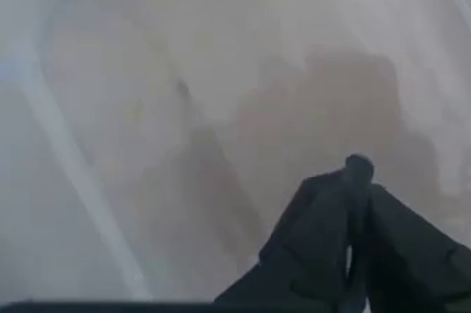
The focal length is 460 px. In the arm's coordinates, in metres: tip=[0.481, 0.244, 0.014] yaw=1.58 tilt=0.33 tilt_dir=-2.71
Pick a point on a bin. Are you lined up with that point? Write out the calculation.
Bin: at (192, 84)
Where the gripper would land: (352, 190)
Offset right in the image ≈ -0.044 m
Offset up in the image ≈ 0.028 m
Image right, in the arm's axes = (cos(yaw), sin(yaw)) = (cos(1.58), sin(1.58)) = (-0.009, 1.000)
Image up, in the arm's axes = (-sin(yaw), cos(yaw)) = (-1.000, -0.009)
Move = offset right · image right + offset up · image up = -0.044 · (-0.009, 1.000) + 0.028 · (-1.000, -0.009) = (-0.028, -0.044) m
Goal = tip + move = (0.481, 0.244) + (-0.028, -0.044) = (0.453, 0.200) m
Length of the move = √((-0.028)² + (-0.044)²) = 0.052 m
Lined up (within 0.02 m)? 0.052 ≥ 0.02, so no
